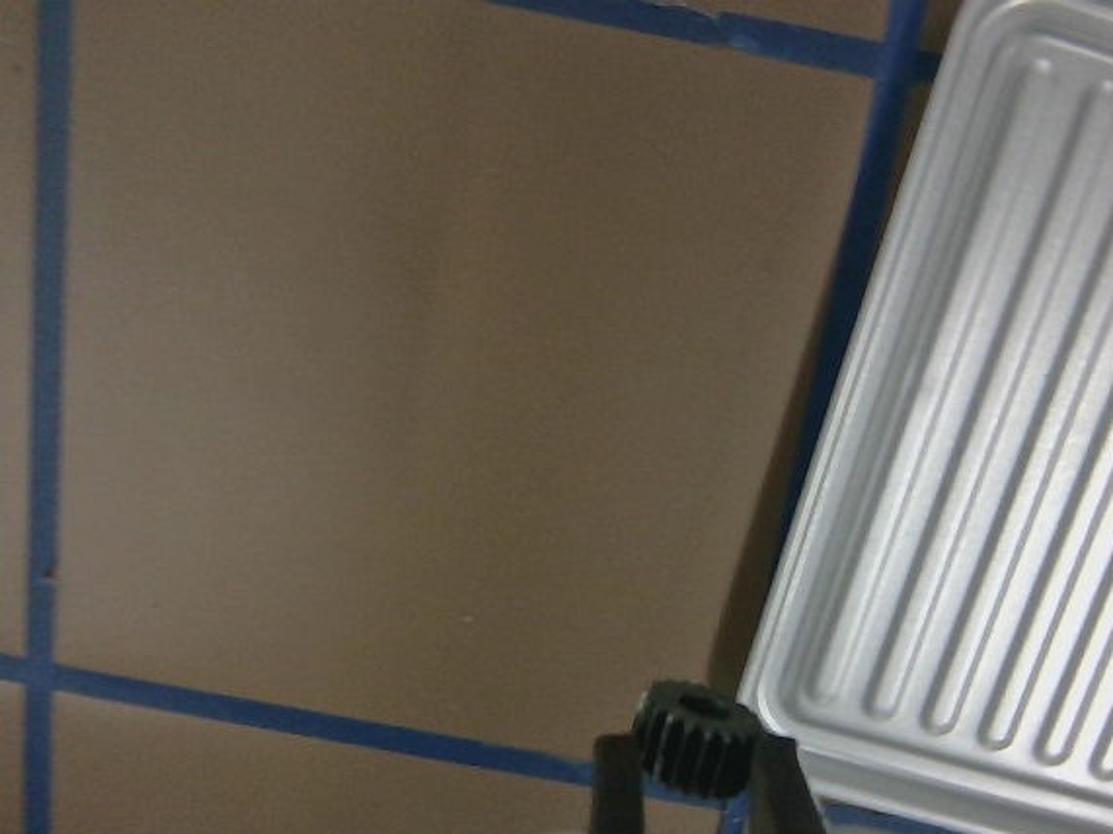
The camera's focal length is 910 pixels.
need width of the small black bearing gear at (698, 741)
20 millimeters
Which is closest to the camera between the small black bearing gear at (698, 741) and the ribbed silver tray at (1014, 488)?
the small black bearing gear
